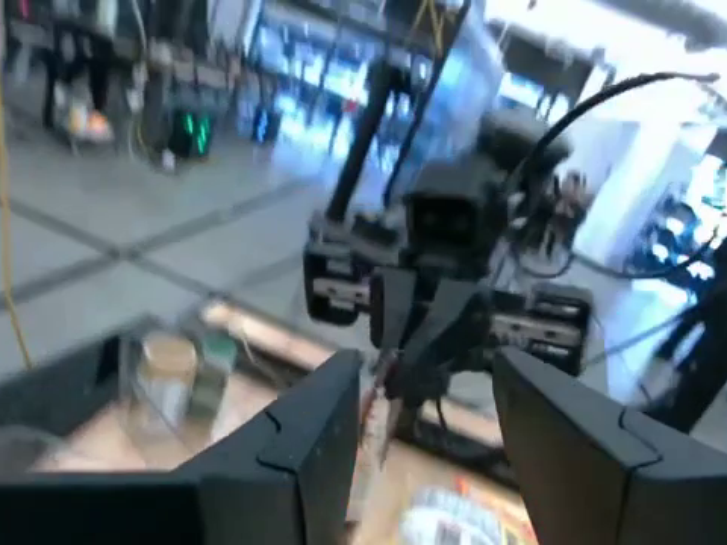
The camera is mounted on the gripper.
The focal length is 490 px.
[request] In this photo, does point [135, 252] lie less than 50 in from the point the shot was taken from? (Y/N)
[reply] N
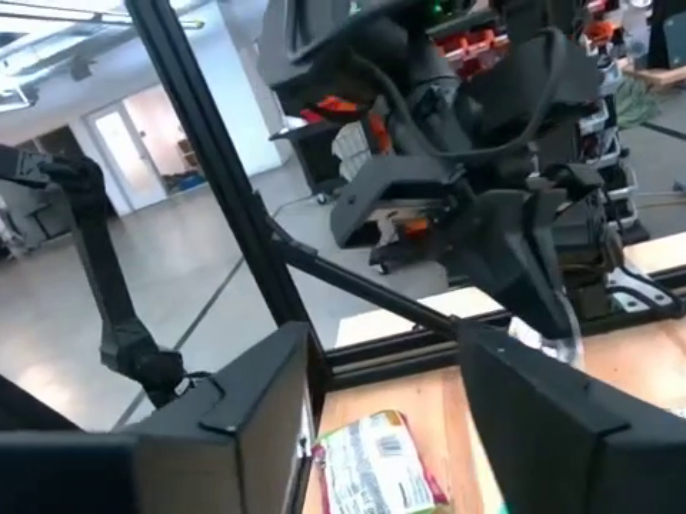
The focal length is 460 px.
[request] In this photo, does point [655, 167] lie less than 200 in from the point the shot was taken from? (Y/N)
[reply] Y
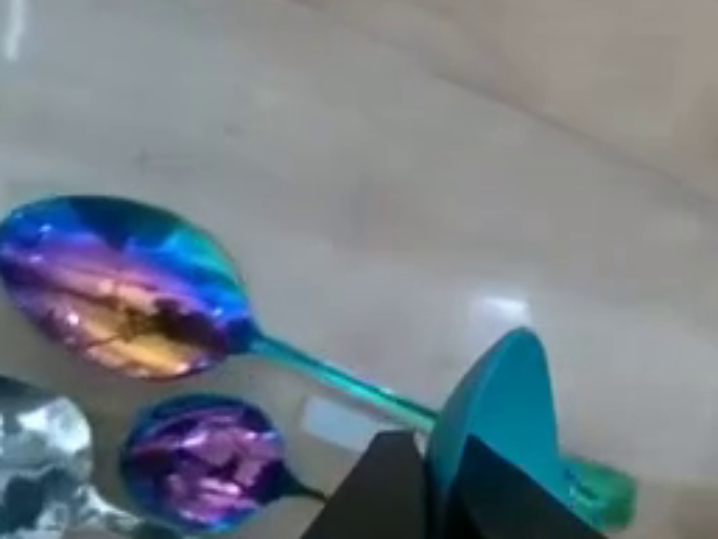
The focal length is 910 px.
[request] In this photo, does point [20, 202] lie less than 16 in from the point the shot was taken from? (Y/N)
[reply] Y
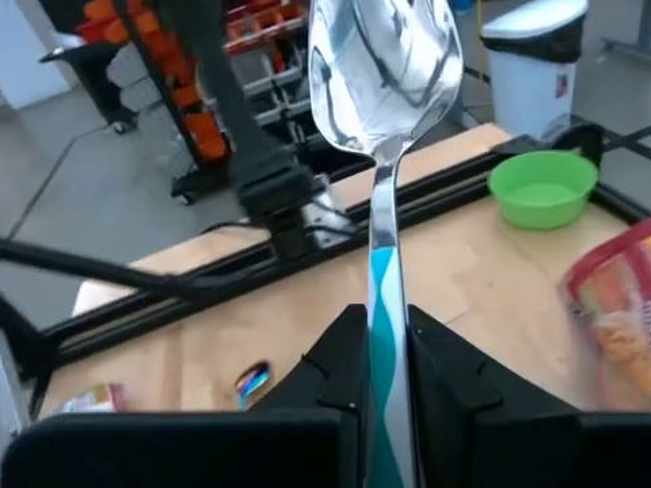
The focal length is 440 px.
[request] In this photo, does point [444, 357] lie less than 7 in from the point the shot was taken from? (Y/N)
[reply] Y
